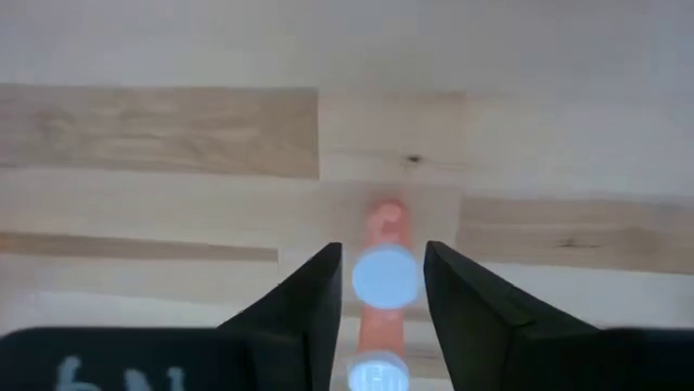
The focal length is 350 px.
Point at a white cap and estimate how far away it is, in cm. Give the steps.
Position in the image: (380, 374)
Edges: (348, 370), (408, 370)
Size in the image = 408 − 348 = 60 px
Physical size ≈ 2.6 cm
Distance = focal length × physical size / size in the image = 350 × 2.6 / 60 = 15.2 cm
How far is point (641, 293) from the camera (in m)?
0.190
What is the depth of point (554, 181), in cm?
17.5
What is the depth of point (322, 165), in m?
0.187
